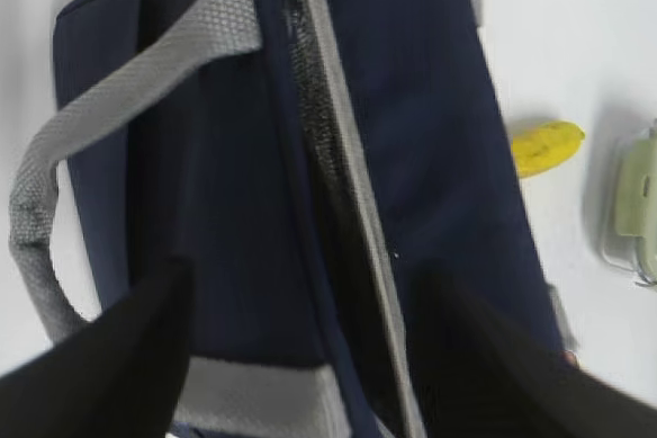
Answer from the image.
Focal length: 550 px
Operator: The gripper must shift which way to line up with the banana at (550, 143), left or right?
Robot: right
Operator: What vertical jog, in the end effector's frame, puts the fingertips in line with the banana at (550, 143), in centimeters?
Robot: down: 7.2 centimeters
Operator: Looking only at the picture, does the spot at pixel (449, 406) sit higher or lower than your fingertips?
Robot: lower
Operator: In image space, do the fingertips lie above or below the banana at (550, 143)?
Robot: below
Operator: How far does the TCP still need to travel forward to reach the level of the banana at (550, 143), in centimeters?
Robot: 33.5 centimeters
